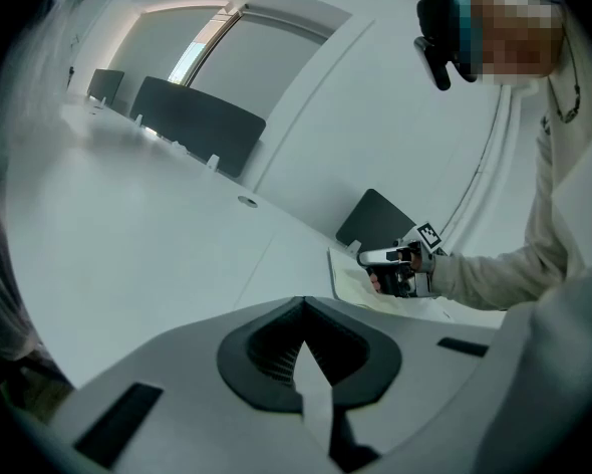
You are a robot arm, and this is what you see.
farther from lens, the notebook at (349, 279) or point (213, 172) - Point (213, 172).
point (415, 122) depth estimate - 0.470 metres.
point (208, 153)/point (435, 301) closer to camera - Point (208, 153).
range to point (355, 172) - 0.589 metres.
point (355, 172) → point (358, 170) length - 0.016 metres.
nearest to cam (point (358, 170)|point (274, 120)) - Point (274, 120).
